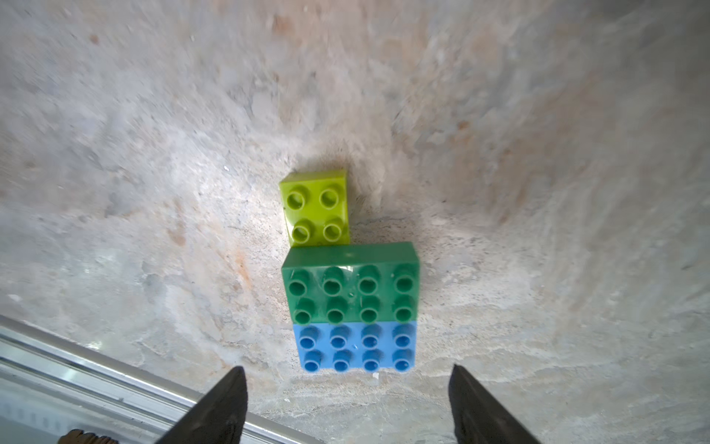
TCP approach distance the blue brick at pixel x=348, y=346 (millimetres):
33
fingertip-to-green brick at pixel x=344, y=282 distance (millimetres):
37
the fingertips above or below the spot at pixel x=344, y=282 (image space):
below
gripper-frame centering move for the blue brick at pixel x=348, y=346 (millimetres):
right 2, down 22
